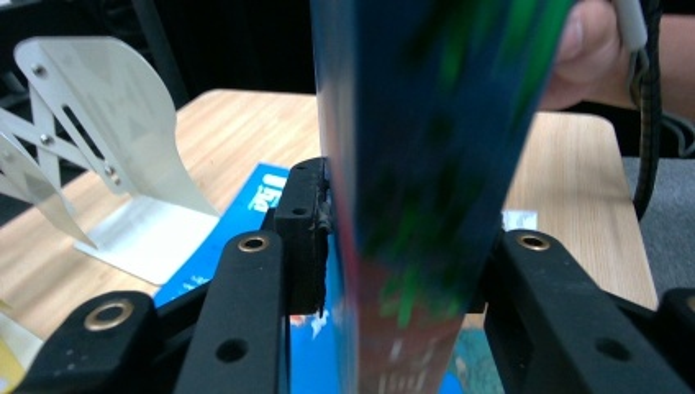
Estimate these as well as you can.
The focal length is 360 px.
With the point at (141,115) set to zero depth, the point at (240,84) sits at 42.0 inches.
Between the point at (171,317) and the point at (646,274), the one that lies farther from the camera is the point at (646,274).
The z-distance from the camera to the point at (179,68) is 51.8 inches.
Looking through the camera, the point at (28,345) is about 10.5 inches away.
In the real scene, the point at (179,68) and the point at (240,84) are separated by 8.8 inches, point to point.
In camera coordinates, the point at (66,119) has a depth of 12.8 inches.
